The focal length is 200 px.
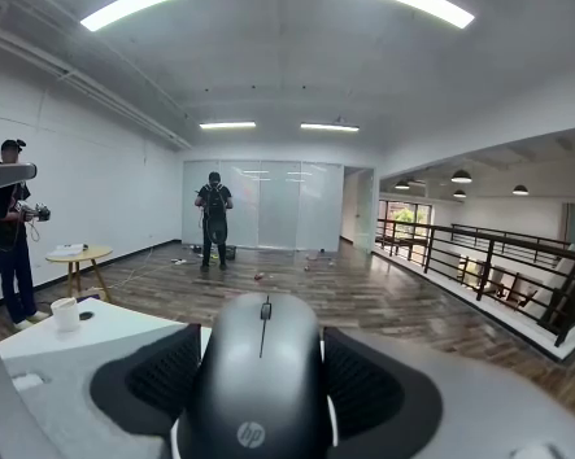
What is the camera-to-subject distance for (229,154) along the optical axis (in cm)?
441.3

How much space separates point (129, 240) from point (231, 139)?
319.3cm

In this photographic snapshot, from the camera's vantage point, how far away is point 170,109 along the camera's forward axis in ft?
11.17

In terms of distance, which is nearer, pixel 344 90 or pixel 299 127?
pixel 344 90

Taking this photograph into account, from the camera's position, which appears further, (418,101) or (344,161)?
(344,161)

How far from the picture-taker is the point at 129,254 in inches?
114.66

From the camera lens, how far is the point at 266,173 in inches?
177.97

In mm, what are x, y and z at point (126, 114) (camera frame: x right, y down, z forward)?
(-2396, -1825, 2197)

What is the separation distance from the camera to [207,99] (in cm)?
337.2

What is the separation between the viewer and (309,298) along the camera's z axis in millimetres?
2253

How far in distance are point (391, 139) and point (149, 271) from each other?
5417 millimetres

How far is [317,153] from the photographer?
4487mm

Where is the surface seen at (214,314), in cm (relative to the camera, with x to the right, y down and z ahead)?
(-70.0, 83.9, 174.2)

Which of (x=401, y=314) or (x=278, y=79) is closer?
(x=401, y=314)

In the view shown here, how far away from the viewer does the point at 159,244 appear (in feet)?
12.36

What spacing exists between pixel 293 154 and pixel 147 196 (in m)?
3.33

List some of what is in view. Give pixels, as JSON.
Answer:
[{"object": "mouse", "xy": [261, 406]}, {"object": "small white cup", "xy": [66, 315]}]

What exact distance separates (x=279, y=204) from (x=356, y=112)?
2704 millimetres
